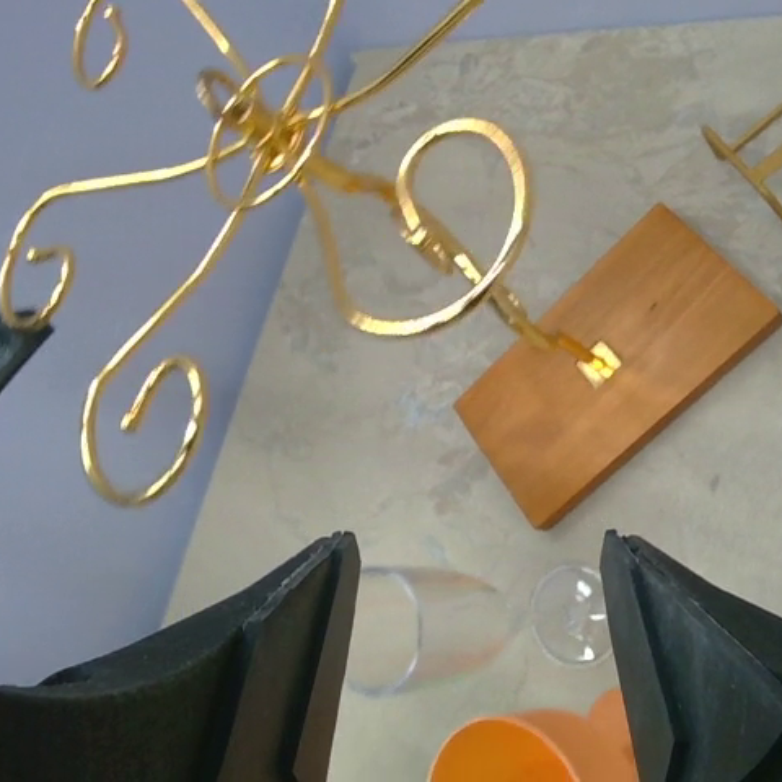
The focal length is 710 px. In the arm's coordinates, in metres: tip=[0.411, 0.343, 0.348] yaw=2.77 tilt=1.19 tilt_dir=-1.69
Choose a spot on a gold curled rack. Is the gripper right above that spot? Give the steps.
Gold curled rack: at (272, 134)
Going straight down, the gripper lands at: (780, 639)
Offset right in the image ≈ -0.075 m
Offset up in the image ≈ 0.146 m
Image right, in the arm's axes = (cos(yaw), sin(yaw)) = (cos(2.77), sin(2.77)) = (-0.932, 0.363)
Image up, in the arm's axes = (-sin(yaw), cos(yaw)) = (-0.363, -0.932)
Move = offset right × image right + offset up × image up = -0.075 × (-0.932, 0.363) + 0.146 × (-0.363, -0.932) = (0.017, -0.163) m
Goal = tip + move = (0.411, 0.343) + (0.017, -0.163) = (0.428, 0.180) m
Distance to move = √(0.017² + (-0.163)²) = 0.164 m
Lined up (within 0.02 m)? 0.164 ≥ 0.02, so no
